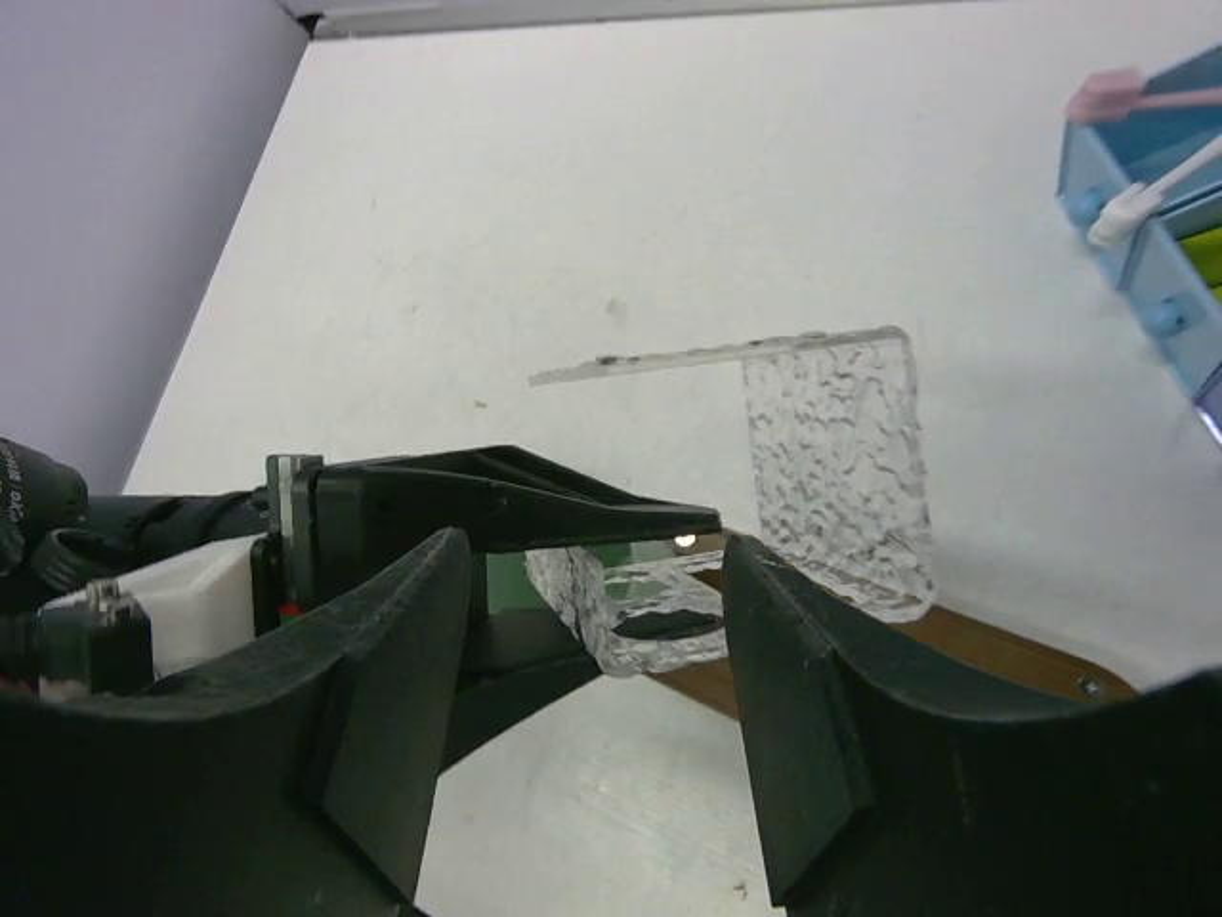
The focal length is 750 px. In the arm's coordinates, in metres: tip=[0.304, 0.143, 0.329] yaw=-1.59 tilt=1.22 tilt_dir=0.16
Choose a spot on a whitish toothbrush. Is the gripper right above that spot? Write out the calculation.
Whitish toothbrush: pixel (1156, 188)
Spot straight below the gripper: (837, 646)
Gap right in the image ≈ 0.178 m
Gap up in the image ≈ 0.204 m
Image right, in the arm's axes = (cos(yaw), sin(yaw)) = (cos(-1.59), sin(-1.59)) = (-0.019, -1.000)
Image up, in the arm's axes = (-sin(yaw), cos(yaw)) = (1.000, -0.019)
Move = gap right · image right + gap up · image up = 0.178 · (-0.019, -1.000) + 0.204 · (1.000, -0.019) = (0.201, -0.182) m
Target = tip + move = (0.304, 0.143) + (0.201, -0.182) = (0.505, -0.039) m
Distance to move = √(0.201² + (-0.182)²) = 0.271 m
Lined up (within 0.02 m)? 0.271 ≥ 0.02, so no
